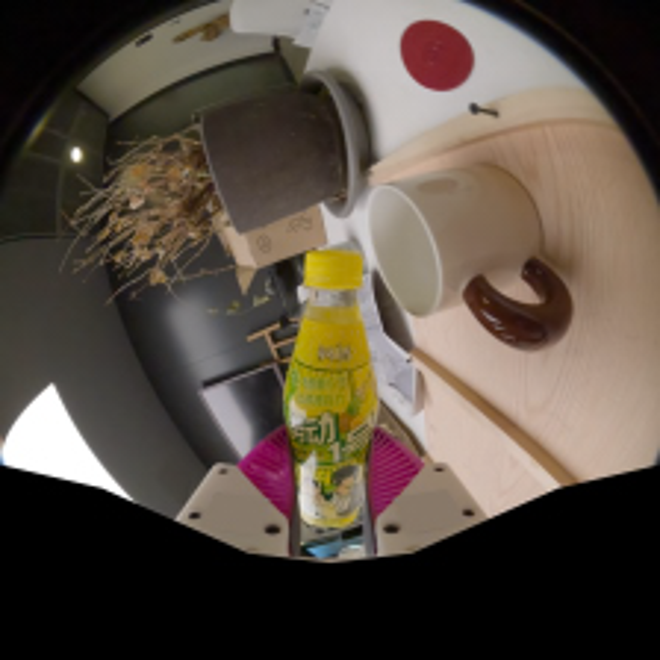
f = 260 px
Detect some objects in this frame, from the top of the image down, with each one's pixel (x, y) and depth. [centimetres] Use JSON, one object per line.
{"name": "dark plant pot", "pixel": [272, 157], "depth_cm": 25.2}
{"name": "cardboard box", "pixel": [304, 231], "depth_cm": 67.1}
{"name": "white mug", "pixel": [440, 243], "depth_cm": 10.4}

